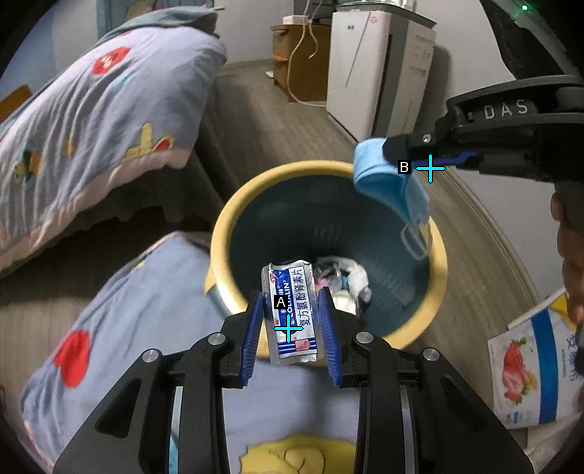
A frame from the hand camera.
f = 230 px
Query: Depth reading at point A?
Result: 11.4 cm
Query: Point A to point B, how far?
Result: 90.3 cm
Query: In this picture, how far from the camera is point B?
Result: 74.2 cm
